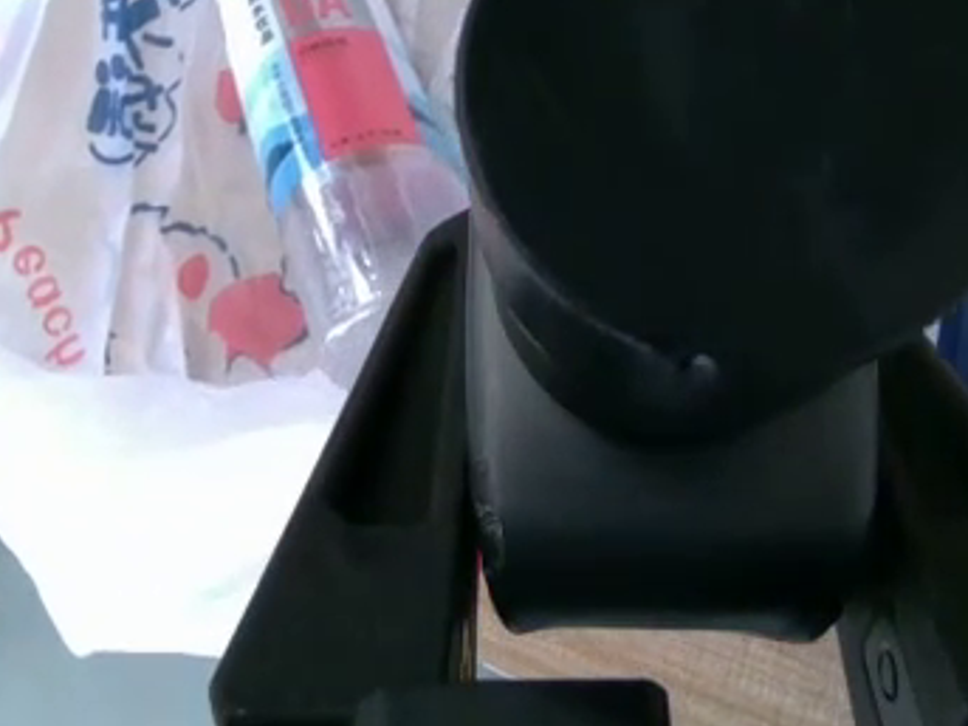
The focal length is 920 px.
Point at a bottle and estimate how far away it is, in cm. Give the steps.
Position in the image: (365, 176)
Edges: (251, 143), (426, 96)
Size in the image = sqrt((426 - 251)^2 + (143 - 96)^2) = 181 px
Real size ≈ 5.4 cm
Distance from the camera = focal length * real size / size in the image = 920 * 5.4 / 181 = 27.4 cm
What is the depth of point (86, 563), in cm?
26.2
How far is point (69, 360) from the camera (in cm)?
32.3
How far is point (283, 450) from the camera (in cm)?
24.4
